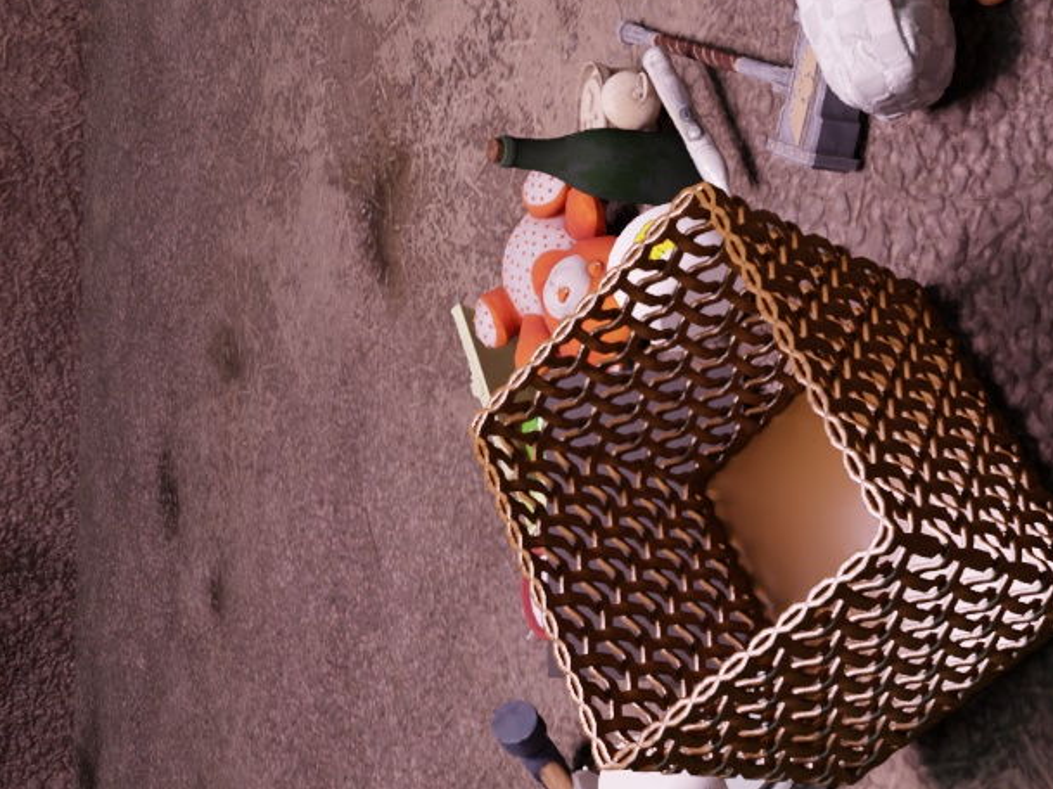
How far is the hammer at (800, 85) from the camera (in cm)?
115.3
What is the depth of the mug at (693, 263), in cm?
115.1
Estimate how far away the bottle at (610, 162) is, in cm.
117.2
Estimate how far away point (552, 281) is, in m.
1.236
